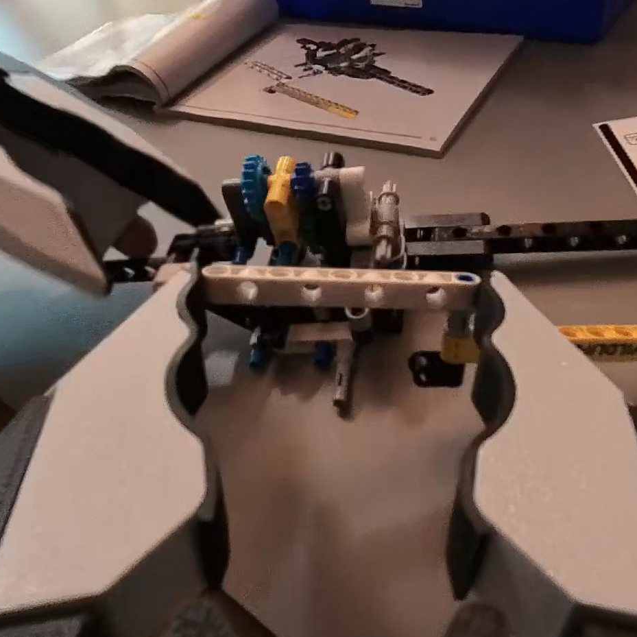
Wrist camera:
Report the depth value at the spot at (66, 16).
54.4 cm
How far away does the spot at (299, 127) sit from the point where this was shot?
30.5 cm
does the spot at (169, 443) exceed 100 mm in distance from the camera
Nope
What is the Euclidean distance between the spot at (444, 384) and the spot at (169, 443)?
9.5 cm
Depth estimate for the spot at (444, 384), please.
15.8 cm
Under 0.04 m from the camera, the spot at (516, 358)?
Nope
